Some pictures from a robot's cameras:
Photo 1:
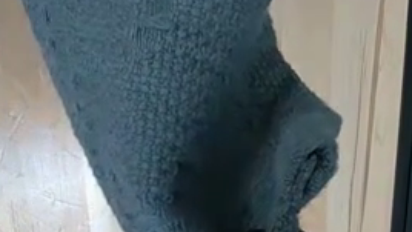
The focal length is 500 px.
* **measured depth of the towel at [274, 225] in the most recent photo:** 96 millimetres.
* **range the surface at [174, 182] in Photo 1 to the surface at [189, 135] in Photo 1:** 12 millimetres.
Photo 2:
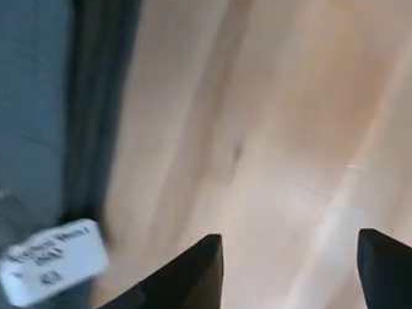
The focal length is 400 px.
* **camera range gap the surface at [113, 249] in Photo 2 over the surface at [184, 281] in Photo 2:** 155 millimetres.
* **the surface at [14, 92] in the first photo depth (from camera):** 201 millimetres.
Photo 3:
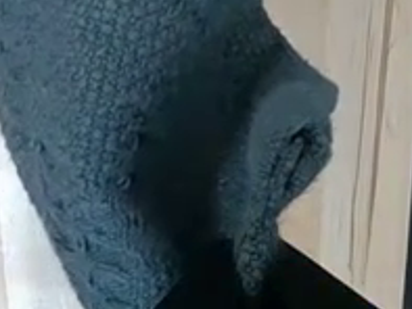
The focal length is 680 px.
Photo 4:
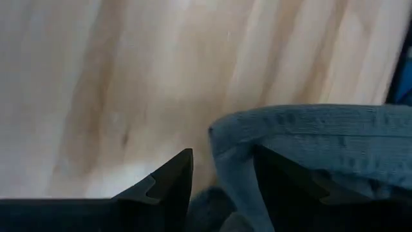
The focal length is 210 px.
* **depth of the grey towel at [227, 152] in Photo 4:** 101 millimetres.
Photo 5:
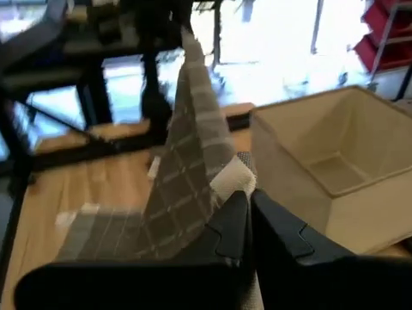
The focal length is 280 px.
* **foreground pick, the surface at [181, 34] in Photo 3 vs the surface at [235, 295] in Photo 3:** The surface at [235, 295] in Photo 3.
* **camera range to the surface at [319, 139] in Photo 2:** 199 millimetres.
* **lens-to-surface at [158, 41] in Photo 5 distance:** 422 millimetres.
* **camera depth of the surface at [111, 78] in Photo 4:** 112 millimetres.
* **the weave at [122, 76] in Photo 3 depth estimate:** 117 millimetres.
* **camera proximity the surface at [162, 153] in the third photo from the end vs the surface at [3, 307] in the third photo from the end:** The surface at [162, 153] in the third photo from the end.
